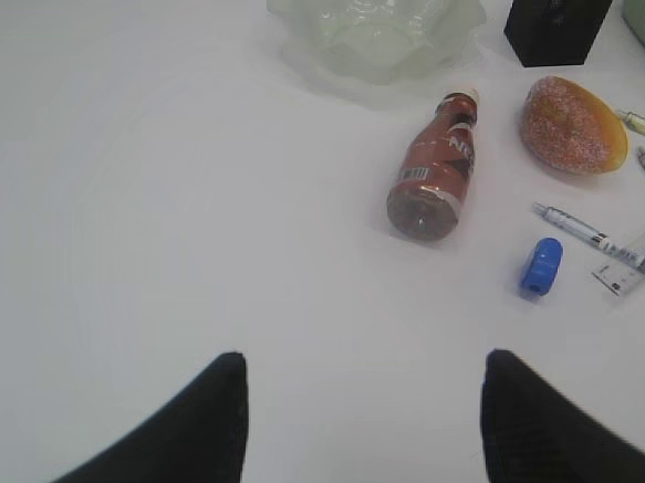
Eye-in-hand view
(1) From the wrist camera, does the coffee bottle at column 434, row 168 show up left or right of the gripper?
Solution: right
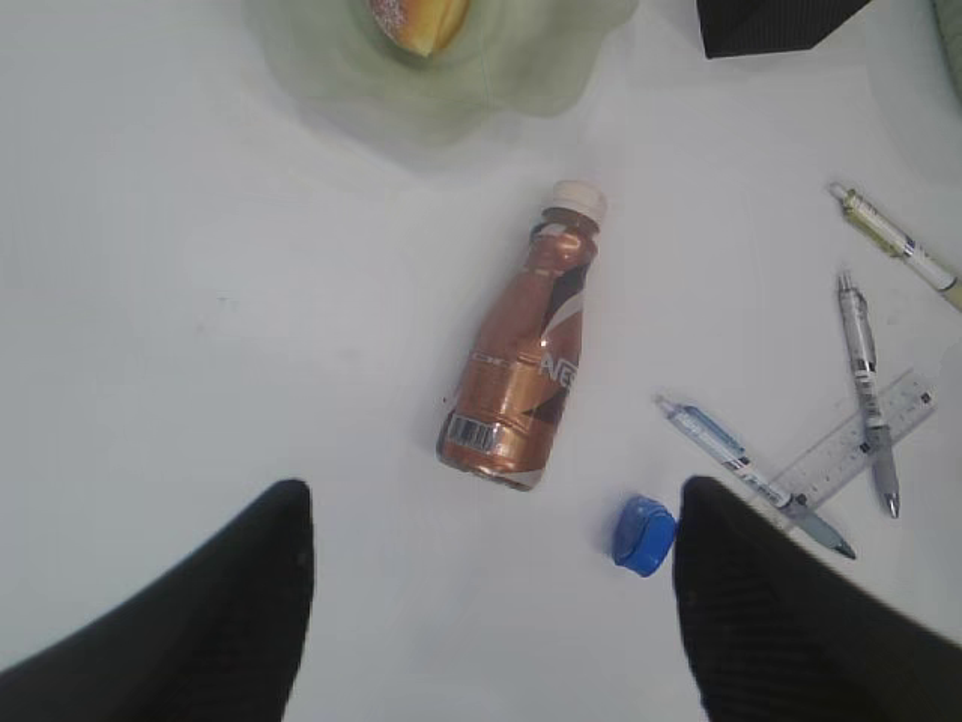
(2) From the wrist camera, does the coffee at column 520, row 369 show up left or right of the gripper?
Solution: right
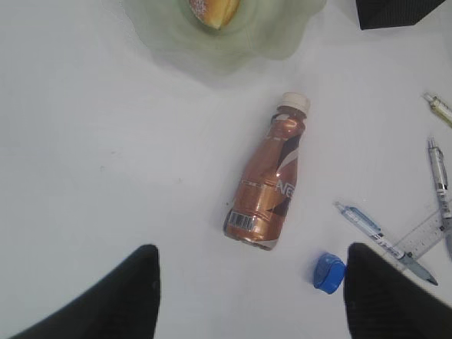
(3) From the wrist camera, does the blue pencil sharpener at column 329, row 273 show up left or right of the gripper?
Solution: right
